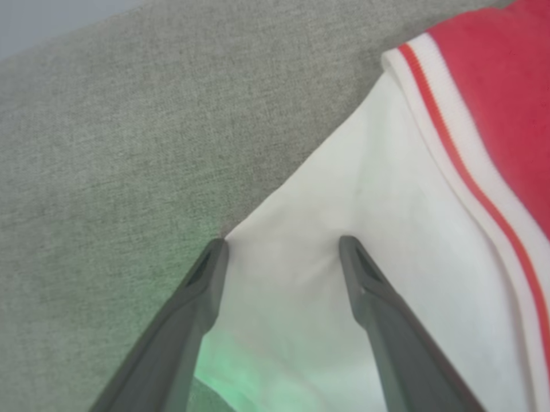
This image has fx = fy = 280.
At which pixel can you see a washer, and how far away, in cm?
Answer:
There isn't a washer in this view.
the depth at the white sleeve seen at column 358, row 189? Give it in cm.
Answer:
Seen from the camera, the white sleeve seen at column 358, row 189 lies at a depth of 11.4 cm.
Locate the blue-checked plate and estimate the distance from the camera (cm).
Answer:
I can't tell, because I don't see any blue-checked plate.
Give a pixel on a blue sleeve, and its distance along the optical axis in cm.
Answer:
The camera can't see the blue sleeve from here.
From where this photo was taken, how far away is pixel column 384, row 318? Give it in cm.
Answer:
From where the picture was taken, pixel column 384, row 318 is about 7.1 cm away.
